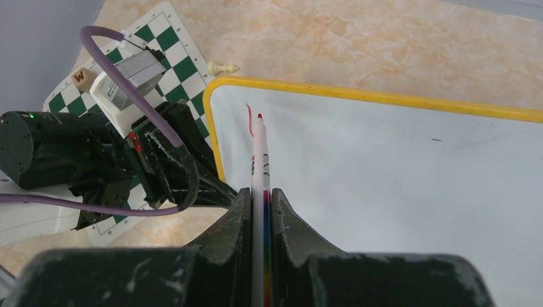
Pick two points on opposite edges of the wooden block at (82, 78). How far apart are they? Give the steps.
Actual size ≈ 3.7 cm
Edges: (78, 88), (87, 70)
Apparent size = √((87 − 78)² + (88 − 70)²) = 20 px
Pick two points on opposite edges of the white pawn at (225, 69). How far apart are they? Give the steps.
Actual size ≈ 5.1 cm
Edges: (208, 69), (237, 69)
Apparent size = 237 − 208 = 29 px
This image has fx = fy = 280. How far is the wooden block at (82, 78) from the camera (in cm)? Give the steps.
Depth = focal length × actual size / apparent size = 280 × 3.7 / 20 = 51.8 cm
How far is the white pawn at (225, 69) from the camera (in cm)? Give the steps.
Depth = focal length × actual size / apparent size = 280 × 5.1 / 29 = 49.2 cm
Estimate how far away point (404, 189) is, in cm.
21.2
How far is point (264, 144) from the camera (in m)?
0.170
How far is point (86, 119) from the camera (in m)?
0.302
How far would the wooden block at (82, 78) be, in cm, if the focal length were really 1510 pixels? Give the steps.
Depth = focal length × actual size / apparent size = 1510 × 3.7 / 20 = 279.4 cm
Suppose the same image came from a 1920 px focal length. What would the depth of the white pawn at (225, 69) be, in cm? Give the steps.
Depth = focal length × actual size / apparent size = 1920 × 5.1 / 29 = 337.7 cm
